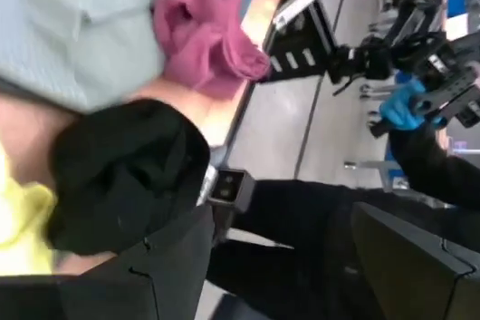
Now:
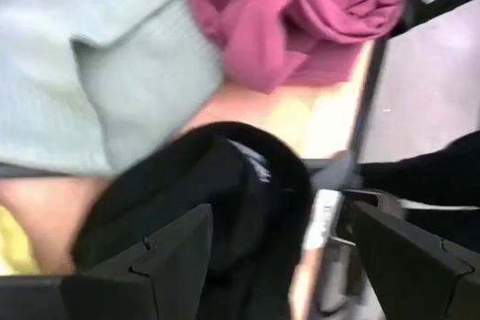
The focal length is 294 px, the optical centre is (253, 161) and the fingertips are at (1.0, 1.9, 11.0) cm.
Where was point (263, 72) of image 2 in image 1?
[195, 75]
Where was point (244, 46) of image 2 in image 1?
[189, 57]
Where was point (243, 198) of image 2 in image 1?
[172, 147]
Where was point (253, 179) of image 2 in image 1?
[180, 138]
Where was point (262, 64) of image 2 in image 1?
[196, 71]
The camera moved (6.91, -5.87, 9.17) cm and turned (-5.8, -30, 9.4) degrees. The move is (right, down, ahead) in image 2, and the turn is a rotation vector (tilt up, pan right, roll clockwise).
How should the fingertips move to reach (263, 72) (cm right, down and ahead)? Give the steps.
In image 1: (195, 75)
Lens distortion: small
Corrected for the turn = (195, 75) rotated by (5.8, 30, -9.4) degrees = (336, 37)
Disparity in x = 336 - 263 = 73 px
Pixels from centre = 336 - 253 = 83 px
Depth = (focal length × move right - pixels from centre × move ahead) / disparity = (294 × 6.91 - 83 × 9.17) / 73 = (2031.54 - 761.11) / 73 = 1270.43 / 73 = 17.4 cm
Right of the camera = (x - centre x) × depth / focal length = (263 - 253) × 17.4 / 294 = 0.6 cm
Down from the camera = (y - centre y) × depth / focal length = (72 - 161) × 17.4 / 294 = -5.3 cm
Offset = (right, down, depth) - fingertips = (0.6, -5.3, 17.4) - (1.0, 1.9, 11.0) = (-0.4, -7.2, 6.4) cm
Between the fingers? no
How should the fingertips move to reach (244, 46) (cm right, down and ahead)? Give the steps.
In image 1: (189, 57)
Lens distortion: small
Corrected for the turn = (189, 57) rotated by (5.8, 30, -9.4) degrees = (327, 20)
Disparity in x = 327 - 244 = 83 px
Pixels from centre = 327 - 253 = 74 px
Depth = (focal length × move right - pixels from centre × move ahead) / disparity = (294 × 6.91 - 74 × 9.17) / 83 = (2031.54 - 678.58) / 83 = 1352.96 / 83 = 16.3 cm
Right of the camera = (x - centre x) × depth / focal length = (244 - 253) × 16.3 / 294 = -0.5 cm
Down from the camera = (y - centre y) × depth / focal length = (46 - 161) × 16.3 / 294 = -6.4 cm
Offset = (right, down, depth) - fingertips = (-0.5, -6.4, 16.3) - (1.0, 1.9, 11.0) = (-1.5, -8.3, 5.3) cm
Between the fingers? no
